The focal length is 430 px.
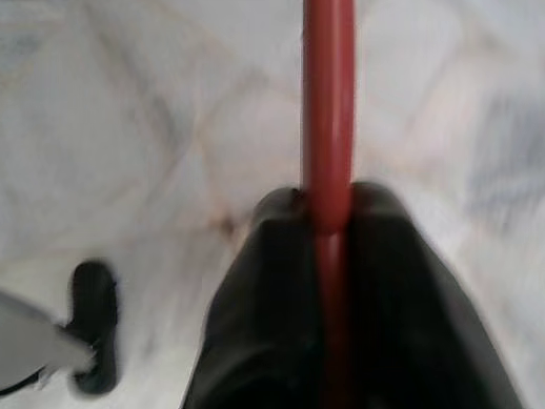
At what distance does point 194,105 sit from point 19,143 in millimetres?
281

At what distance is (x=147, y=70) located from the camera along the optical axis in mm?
657

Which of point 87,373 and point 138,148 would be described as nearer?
point 87,373

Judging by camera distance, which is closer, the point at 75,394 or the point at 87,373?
the point at 87,373

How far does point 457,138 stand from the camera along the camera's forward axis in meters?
0.633

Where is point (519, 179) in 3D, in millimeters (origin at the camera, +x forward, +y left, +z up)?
(624, -363, 37)

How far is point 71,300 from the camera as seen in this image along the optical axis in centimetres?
56.4

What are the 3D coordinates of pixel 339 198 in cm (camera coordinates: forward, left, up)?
(7.4, -1.2, 0.1)

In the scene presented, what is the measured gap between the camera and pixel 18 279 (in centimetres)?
63.9

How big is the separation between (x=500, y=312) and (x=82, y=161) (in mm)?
658

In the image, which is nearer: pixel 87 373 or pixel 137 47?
pixel 87 373

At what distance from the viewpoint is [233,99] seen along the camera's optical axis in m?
0.647

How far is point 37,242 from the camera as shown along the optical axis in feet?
2.108

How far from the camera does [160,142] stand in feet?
2.122

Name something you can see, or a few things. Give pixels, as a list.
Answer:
- red hanger [329,91]

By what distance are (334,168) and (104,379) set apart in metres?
0.588

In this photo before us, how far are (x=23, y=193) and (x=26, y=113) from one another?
128mm

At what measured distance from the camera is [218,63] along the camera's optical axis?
2.143 feet
